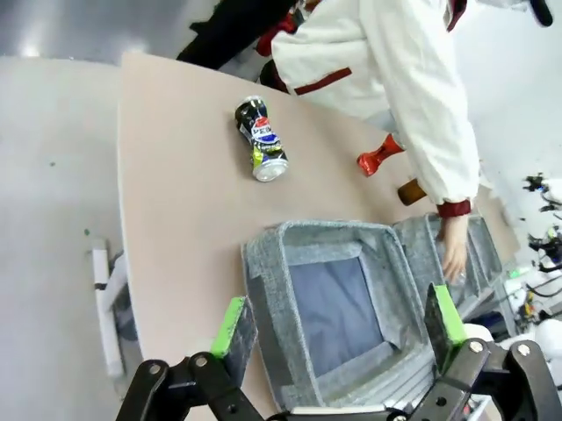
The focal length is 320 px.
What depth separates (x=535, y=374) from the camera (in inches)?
2.52

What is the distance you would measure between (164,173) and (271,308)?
0.704 feet

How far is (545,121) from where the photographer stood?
246.7cm

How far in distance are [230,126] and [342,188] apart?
0.254m

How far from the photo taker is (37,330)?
0.744 metres

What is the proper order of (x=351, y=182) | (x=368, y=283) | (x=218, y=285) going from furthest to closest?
(x=351, y=182), (x=368, y=283), (x=218, y=285)

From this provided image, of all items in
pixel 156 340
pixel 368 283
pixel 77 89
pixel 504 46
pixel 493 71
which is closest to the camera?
pixel 156 340

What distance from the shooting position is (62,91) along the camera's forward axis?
1111mm

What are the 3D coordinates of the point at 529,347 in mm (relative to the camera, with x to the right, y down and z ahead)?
(82, 44, 75)

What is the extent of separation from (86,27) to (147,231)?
1.812 meters

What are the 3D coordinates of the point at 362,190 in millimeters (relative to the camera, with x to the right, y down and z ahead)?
(175, -53, 672)

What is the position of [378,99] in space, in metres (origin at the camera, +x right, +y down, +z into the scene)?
(0.267, -0.320, 0.814)

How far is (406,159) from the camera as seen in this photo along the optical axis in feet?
3.096

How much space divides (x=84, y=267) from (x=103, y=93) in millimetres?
830

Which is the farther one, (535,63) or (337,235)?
(535,63)

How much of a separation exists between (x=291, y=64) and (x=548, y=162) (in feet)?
10.842

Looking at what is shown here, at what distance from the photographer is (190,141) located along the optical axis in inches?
17.16

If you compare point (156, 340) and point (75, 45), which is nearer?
point (156, 340)

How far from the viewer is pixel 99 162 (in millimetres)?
1112

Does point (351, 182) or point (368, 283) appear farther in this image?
point (351, 182)

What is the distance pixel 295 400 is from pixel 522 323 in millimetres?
2059

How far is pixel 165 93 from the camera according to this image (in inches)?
17.56

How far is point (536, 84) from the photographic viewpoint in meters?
2.478
